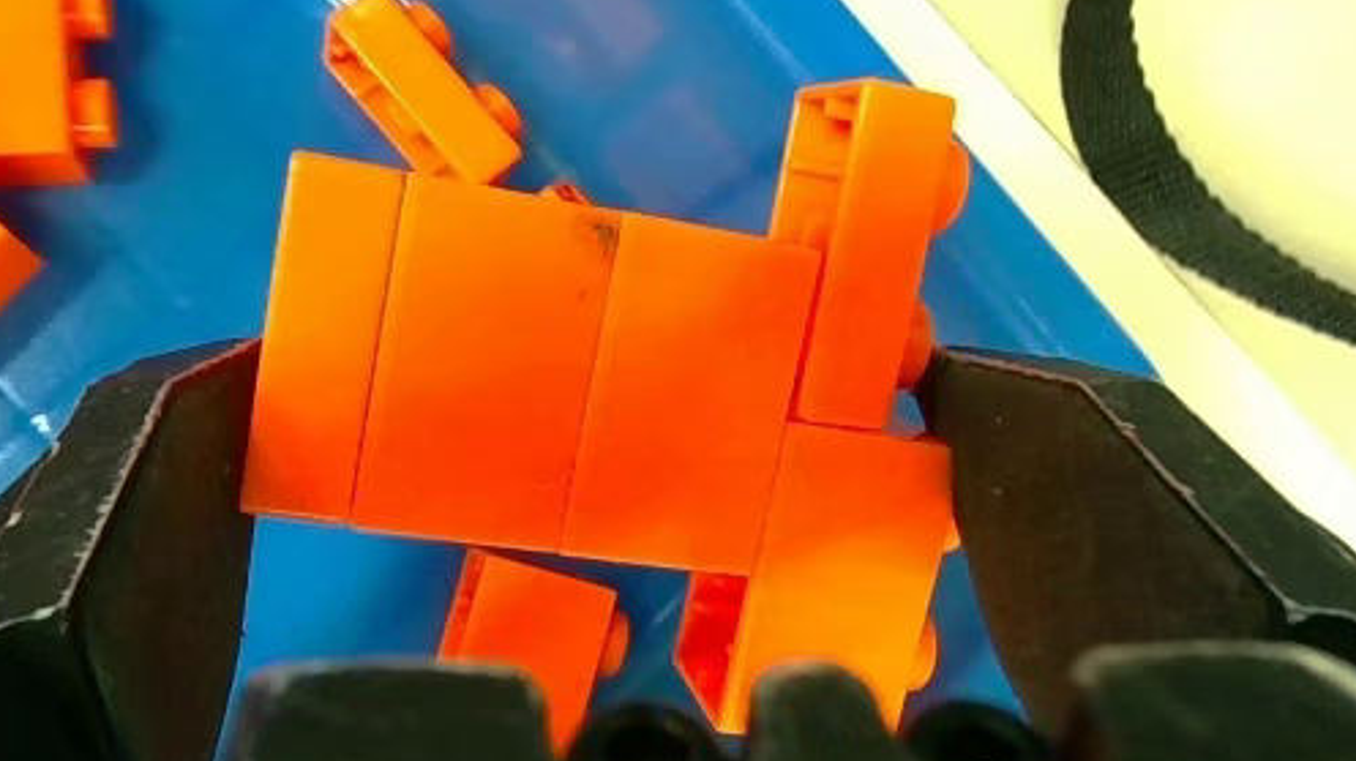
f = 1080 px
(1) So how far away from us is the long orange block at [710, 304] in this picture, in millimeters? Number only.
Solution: 94
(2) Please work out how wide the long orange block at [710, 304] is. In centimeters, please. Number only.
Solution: 1.7
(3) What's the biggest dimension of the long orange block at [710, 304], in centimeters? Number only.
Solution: 3.0
